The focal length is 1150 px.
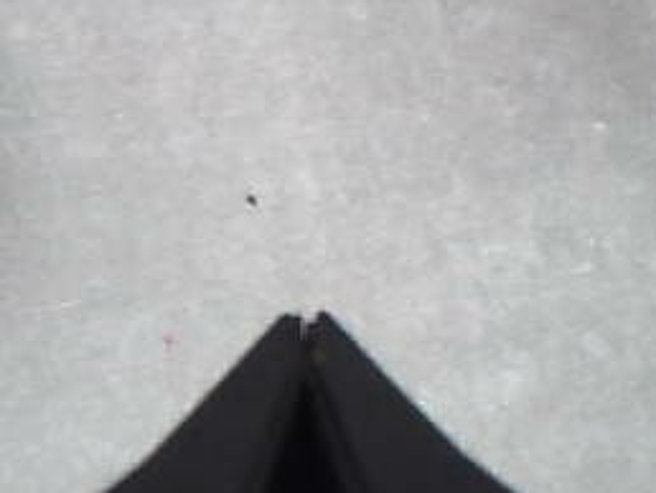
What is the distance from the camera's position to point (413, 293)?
0.36 metres

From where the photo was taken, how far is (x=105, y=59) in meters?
0.32

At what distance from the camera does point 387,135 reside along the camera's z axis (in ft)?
1.20

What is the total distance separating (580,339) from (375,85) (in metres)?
0.11

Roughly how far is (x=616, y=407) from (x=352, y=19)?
6.09 inches

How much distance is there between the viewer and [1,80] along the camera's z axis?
30.8 cm

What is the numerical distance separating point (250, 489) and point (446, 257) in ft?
0.92

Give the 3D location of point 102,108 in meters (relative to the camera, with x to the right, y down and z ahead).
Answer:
(-0.063, -0.039, 0.321)

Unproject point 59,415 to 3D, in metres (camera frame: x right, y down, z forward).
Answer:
(-0.068, 0.043, 0.300)

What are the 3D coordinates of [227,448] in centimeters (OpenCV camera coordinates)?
(-0.8, 1.7, 9.9)

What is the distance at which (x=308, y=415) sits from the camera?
0.366 ft

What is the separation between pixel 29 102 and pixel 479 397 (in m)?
0.16

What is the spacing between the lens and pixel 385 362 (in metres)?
0.35

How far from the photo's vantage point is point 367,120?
364 millimetres

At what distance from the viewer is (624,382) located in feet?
1.29

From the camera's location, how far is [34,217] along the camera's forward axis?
0.31m

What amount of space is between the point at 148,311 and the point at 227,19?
0.306 ft
